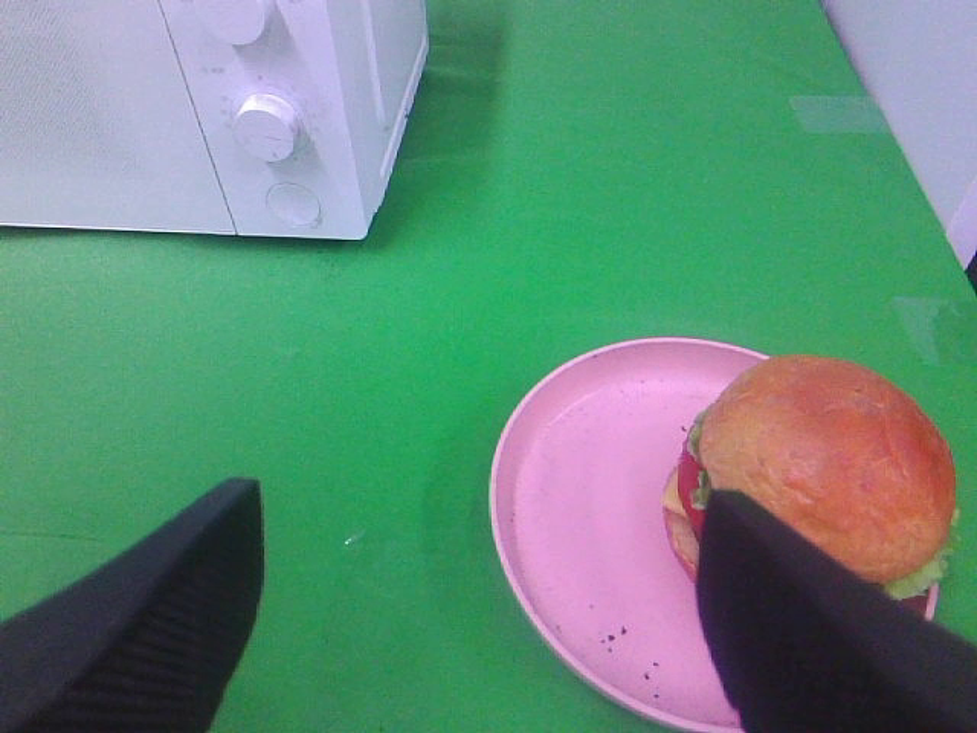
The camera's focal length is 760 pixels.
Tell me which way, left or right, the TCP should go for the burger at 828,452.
right
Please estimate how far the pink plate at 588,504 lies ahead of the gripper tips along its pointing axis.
23.9 centimetres
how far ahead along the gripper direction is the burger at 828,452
16.7 centimetres
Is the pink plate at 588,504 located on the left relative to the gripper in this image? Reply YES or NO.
NO
